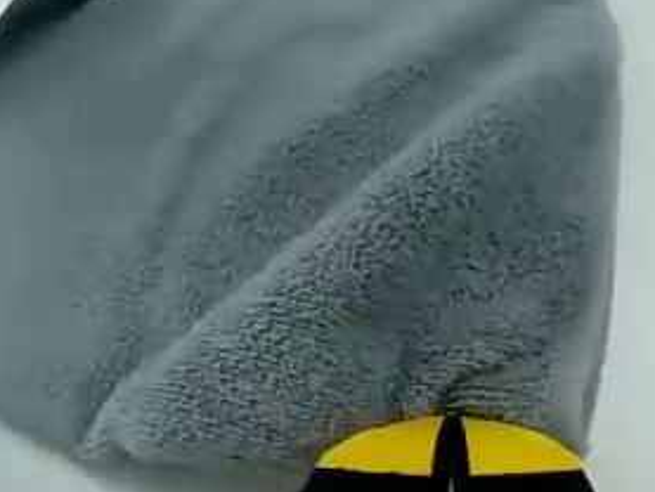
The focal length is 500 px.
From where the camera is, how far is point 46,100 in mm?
194

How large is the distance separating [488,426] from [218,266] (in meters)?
0.082

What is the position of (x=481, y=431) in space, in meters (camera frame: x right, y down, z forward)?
(0.030, 0.039, 0.096)

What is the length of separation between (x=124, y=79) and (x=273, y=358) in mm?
141

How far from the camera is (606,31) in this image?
0.575 ft

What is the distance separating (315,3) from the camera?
0.195m

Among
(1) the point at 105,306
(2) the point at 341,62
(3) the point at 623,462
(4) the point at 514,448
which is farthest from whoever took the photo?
(2) the point at 341,62

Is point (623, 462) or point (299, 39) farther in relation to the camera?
point (299, 39)

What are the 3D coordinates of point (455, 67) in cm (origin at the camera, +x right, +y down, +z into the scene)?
(4.3, -6.1, 16.0)

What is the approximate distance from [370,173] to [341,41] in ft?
0.222

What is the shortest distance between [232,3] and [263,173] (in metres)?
0.105

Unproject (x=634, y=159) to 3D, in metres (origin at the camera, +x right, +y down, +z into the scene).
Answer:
(0.113, -0.031, 0.158)

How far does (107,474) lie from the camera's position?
0.420 ft

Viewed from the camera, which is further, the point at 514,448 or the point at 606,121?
the point at 606,121

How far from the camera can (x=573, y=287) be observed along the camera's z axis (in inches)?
4.74

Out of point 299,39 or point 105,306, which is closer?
point 105,306

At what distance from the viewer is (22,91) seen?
20.1 centimetres

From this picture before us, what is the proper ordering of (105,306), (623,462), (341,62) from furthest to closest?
1. (341,62)
2. (105,306)
3. (623,462)

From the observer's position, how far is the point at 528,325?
117 mm

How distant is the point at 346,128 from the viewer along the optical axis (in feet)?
0.491

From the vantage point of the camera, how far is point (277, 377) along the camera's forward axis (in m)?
0.115

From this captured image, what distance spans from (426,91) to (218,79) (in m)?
0.079

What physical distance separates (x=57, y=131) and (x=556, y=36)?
0.208 meters
